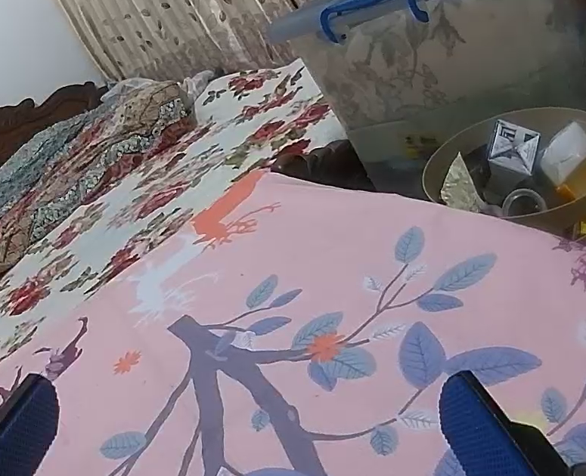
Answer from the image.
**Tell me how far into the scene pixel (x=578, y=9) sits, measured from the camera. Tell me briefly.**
About 479 mm from the camera.

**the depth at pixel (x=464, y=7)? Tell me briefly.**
Looks like 478 mm.

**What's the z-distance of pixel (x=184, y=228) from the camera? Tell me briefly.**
I'd estimate 681 mm.

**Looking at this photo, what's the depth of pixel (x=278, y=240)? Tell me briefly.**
Looks like 490 mm.

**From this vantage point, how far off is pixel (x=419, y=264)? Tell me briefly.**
Looks like 345 mm.

